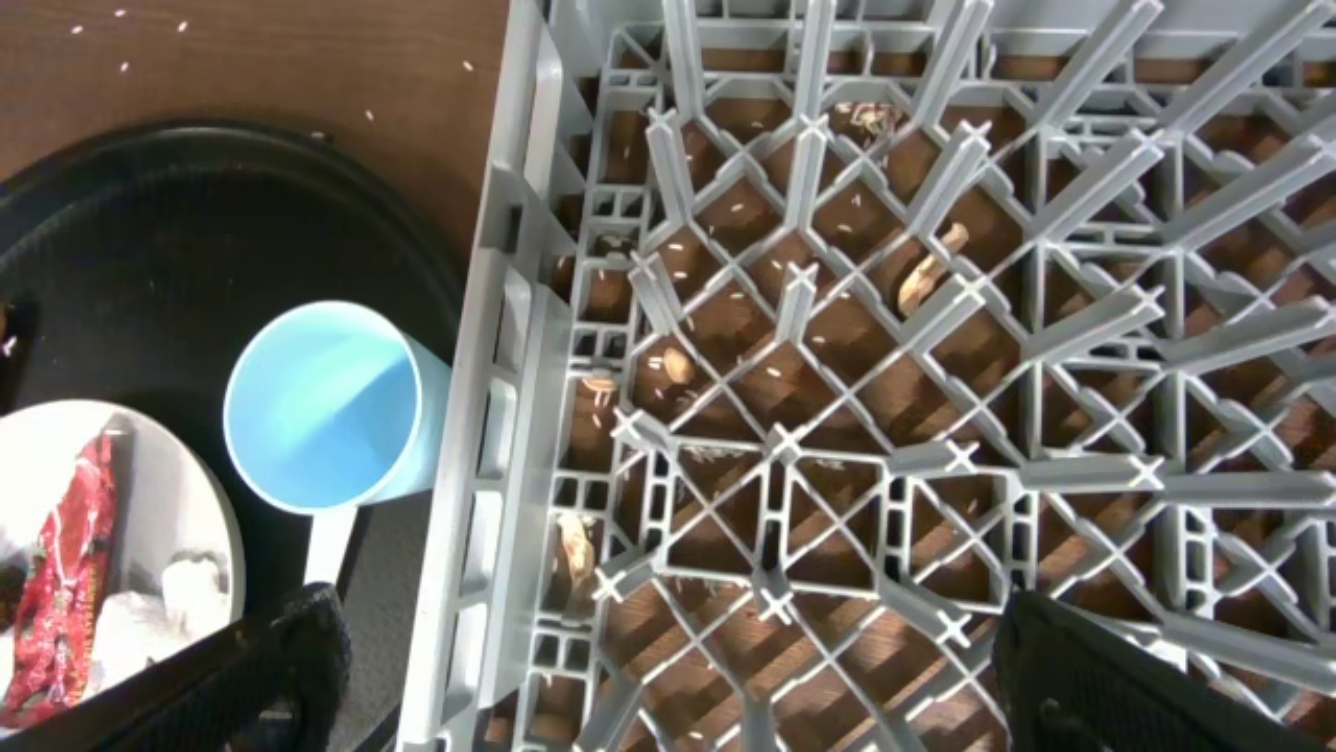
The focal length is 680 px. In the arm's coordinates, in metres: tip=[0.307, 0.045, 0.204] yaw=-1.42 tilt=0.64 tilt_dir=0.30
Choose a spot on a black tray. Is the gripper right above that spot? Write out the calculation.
Black tray: pixel (193, 226)
Spot straight below the gripper: (715, 549)
Offset right in the picture ≈ -0.278 m
Offset up in the picture ≈ 0.163 m
Picture right, in the arm's axes = (cos(yaw), sin(yaw)) = (cos(-1.42), sin(-1.42)) = (0.150, -0.989)
Picture up, in the arm's axes = (-sin(yaw), cos(yaw)) = (0.989, 0.150)
Move = offset right × picture right + offset up × picture up = -0.278 × (0.150, -0.989) + 0.163 × (0.989, 0.150) = (0.120, 0.299) m
Goal = tip + move = (0.307, 0.045) + (0.120, 0.299) = (0.427, 0.344) m
Distance to move = √(0.120² + 0.299²) = 0.322 m
Lined up (within 0.02 m)? 0.322 ≥ 0.02, so no
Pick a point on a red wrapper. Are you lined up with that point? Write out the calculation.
Red wrapper: pixel (67, 577)
Spot straight below the gripper: (715, 549)
Offset right in the picture ≈ -0.303 m
Offset up in the picture ≈ -0.017 m
Picture right, in the arm's axes = (cos(yaw), sin(yaw)) = (cos(-1.42), sin(-1.42)) = (0.150, -0.989)
Picture up, in the arm's axes = (-sin(yaw), cos(yaw)) = (0.989, 0.150)
Move = offset right × picture right + offset up × picture up = -0.303 × (0.150, -0.989) + (-0.017) × (0.989, 0.150) = (-0.062, 0.297) m
Goal = tip + move = (0.307, 0.045) + (-0.062, 0.297) = (0.245, 0.342) m
Distance to move = √((-0.062)² + 0.297²) = 0.303 m
Lined up (within 0.02 m)? 0.303 ≥ 0.02, so no
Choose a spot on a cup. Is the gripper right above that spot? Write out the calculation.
Cup: pixel (337, 385)
Spot straight below the gripper: (715, 549)
Offset right in the picture ≈ -0.163 m
Offset up in the picture ≈ 0.068 m
Picture right, in the arm's axes = (cos(yaw), sin(yaw)) = (cos(-1.42), sin(-1.42)) = (0.150, -0.989)
Picture up, in the arm's axes = (-sin(yaw), cos(yaw)) = (0.989, 0.150)
Move = offset right × picture right + offset up × picture up = -0.163 × (0.150, -0.989) + 0.068 × (0.989, 0.150) = (0.043, 0.171) m
Goal = tip + move = (0.307, 0.045) + (0.043, 0.171) = (0.350, 0.216) m
Distance to move = √(0.043² + 0.171²) = 0.176 m
Lined up (within 0.02 m)? 0.176 ≥ 0.02, so no
